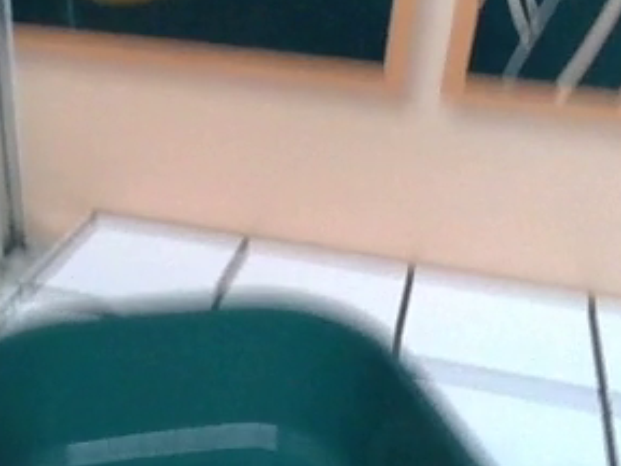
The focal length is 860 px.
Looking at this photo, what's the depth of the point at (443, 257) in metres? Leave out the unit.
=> 0.509
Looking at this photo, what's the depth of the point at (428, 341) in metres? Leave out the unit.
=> 0.443
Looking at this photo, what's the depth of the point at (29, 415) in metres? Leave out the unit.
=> 0.315
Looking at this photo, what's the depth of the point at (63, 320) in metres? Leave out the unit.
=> 0.313
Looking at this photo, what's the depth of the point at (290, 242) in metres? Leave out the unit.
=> 0.524
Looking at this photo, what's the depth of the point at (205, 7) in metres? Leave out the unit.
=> 0.475
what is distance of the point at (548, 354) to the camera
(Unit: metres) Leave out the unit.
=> 0.443
